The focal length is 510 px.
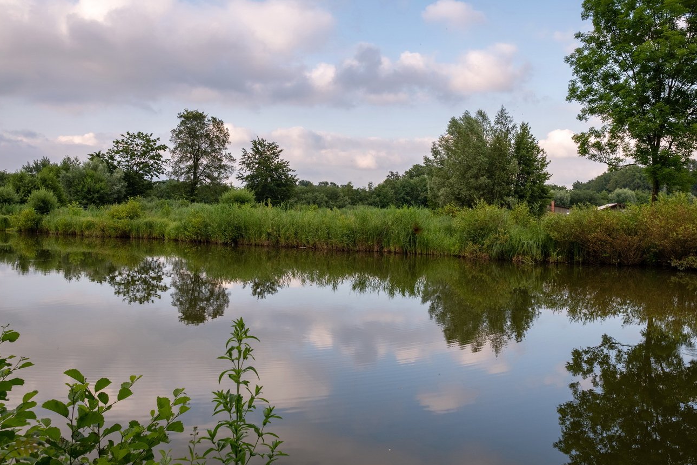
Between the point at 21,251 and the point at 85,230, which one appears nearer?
the point at 21,251

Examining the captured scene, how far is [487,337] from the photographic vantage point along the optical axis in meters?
6.43

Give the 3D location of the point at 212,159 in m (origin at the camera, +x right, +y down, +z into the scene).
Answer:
(-11.91, -6.45, 46.33)

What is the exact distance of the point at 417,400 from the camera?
4.29 meters

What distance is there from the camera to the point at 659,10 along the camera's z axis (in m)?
17.9

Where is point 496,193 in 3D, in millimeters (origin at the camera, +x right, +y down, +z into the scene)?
(8159, -2155, 27534)

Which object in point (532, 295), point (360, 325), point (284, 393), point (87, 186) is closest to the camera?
point (284, 393)

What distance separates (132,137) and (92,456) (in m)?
45.3

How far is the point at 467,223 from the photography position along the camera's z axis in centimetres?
1723

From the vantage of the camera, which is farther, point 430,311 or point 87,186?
point 87,186

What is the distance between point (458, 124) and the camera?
1471 inches

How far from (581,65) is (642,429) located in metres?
19.0

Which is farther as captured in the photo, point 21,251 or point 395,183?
point 395,183

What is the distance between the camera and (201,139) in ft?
150

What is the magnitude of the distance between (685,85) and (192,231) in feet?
67.0

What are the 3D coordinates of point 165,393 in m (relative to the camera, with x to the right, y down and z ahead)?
(-1.49, 1.32, 4.29)

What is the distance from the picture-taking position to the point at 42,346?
18.5ft

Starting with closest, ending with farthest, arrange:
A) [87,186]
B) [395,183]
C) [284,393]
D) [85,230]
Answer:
[284,393], [85,230], [87,186], [395,183]

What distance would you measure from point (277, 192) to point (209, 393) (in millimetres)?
40583

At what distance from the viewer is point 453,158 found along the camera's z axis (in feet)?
96.9

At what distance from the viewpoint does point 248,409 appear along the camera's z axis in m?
2.11

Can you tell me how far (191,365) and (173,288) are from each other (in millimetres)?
5179

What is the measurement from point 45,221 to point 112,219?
12.9 feet
